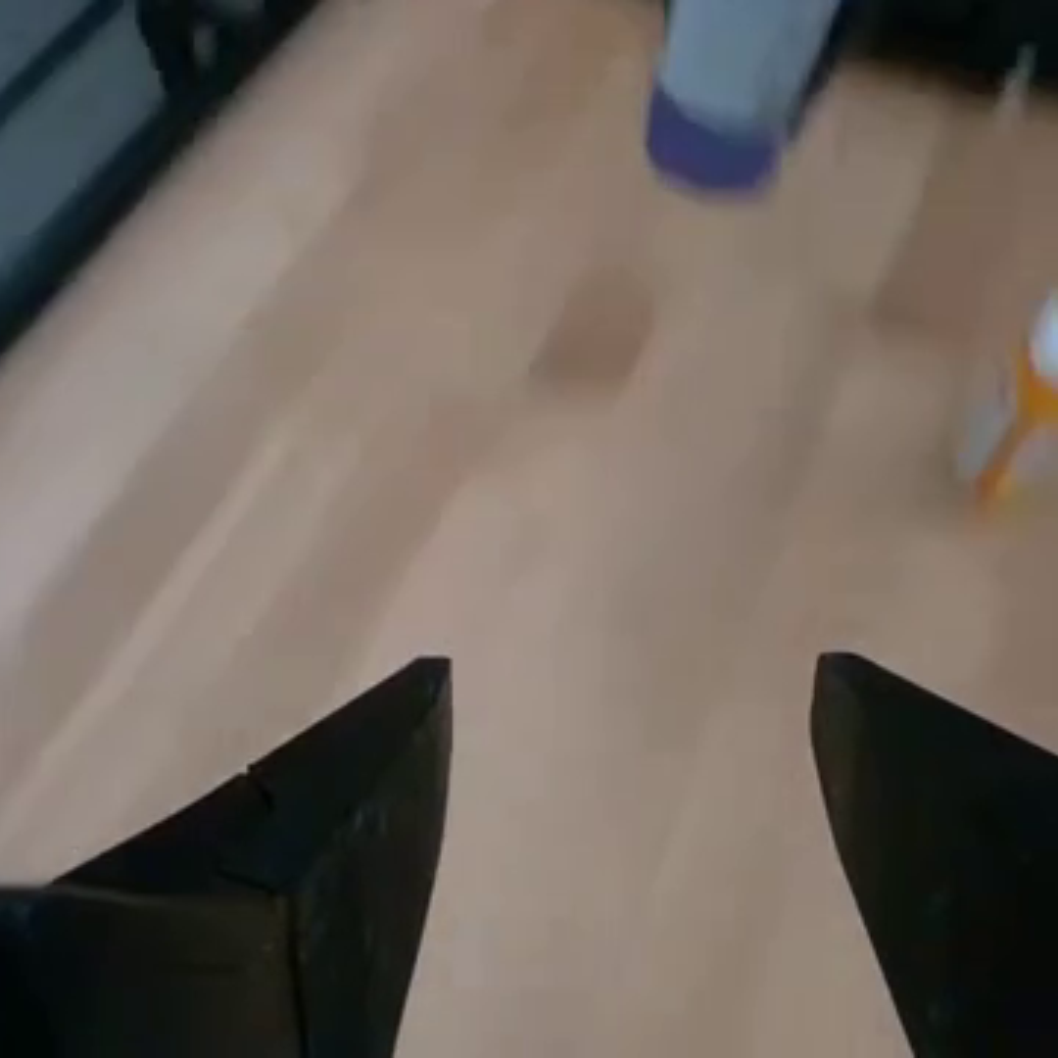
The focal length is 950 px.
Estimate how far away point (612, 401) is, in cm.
44.6
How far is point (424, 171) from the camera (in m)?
0.521
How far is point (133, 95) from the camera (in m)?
1.883
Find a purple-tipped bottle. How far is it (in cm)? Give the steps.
Pixel: (739, 42)
Endpoints: (660, 73), (801, 102)
Size in pixels = sqrt((801 - 660)^2 + (102 - 73)^2) = 144 px
Physical size: about 3.4 cm
Distance = focal length * physical size / size in pixels = 950 * 3.4 / 144 = 22.4 cm
